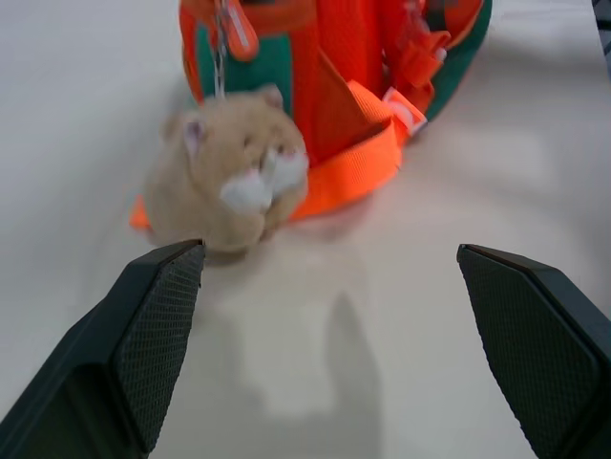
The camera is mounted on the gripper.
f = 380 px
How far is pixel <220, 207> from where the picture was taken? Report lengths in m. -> Approx. 0.162 m
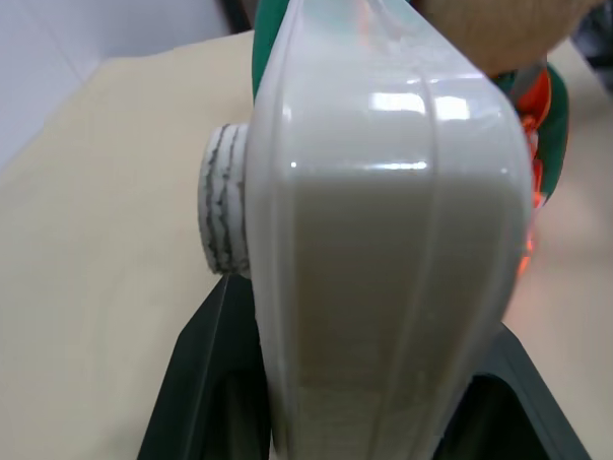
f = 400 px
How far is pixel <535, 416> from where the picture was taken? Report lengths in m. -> Approx. 0.056 m
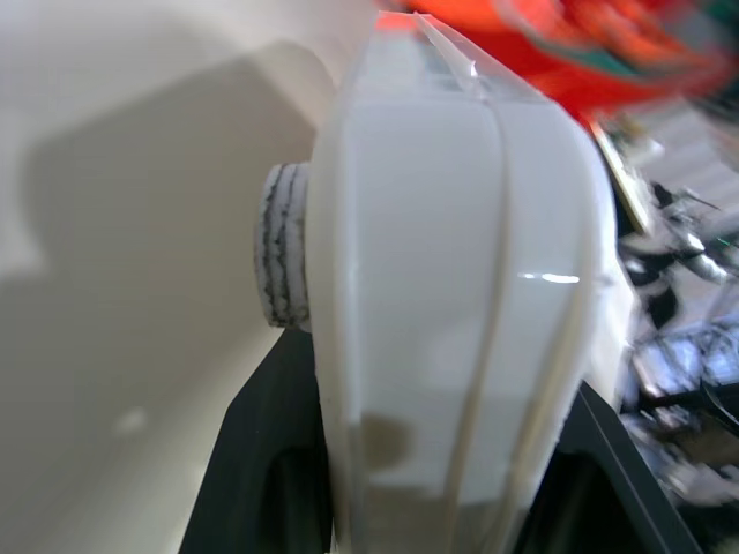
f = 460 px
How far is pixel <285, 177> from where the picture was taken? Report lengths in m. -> Approx. 0.065 m
